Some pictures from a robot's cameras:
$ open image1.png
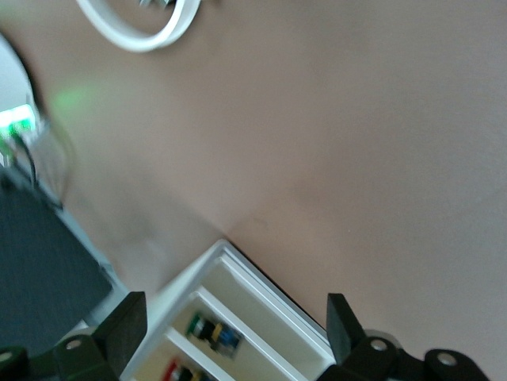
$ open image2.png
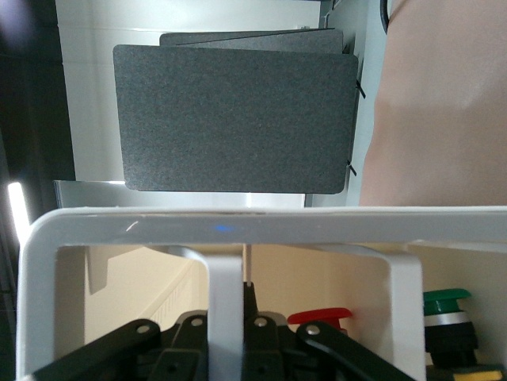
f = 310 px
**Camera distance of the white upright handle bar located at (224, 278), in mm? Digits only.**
104

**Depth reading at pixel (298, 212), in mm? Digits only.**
107

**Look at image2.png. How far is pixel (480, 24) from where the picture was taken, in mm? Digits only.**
285

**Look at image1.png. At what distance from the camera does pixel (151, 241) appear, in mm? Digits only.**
586

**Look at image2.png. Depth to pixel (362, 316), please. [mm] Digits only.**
148

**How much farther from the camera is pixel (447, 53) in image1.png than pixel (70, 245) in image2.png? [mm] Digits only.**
128

